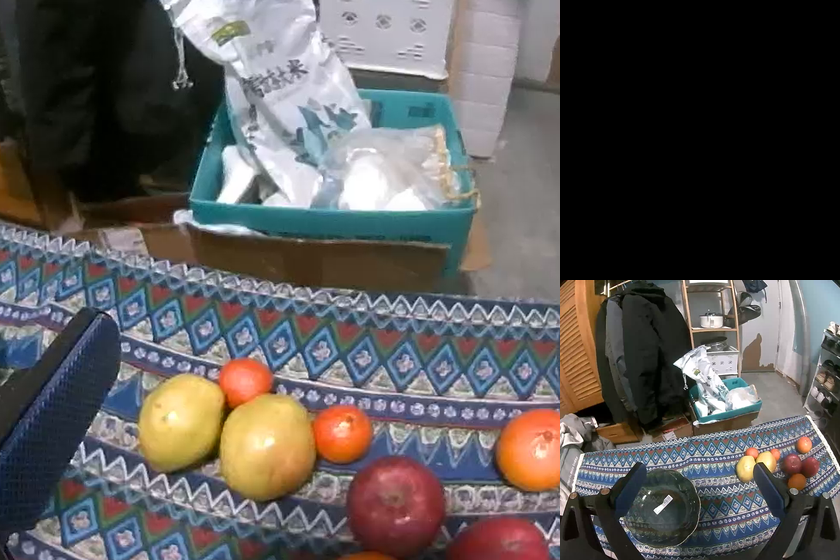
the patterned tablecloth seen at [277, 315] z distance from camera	47 cm.
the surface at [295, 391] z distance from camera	44 cm.
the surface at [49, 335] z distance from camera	45 cm.
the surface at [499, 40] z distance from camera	99 cm.
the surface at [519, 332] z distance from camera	44 cm.
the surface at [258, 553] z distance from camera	35 cm.
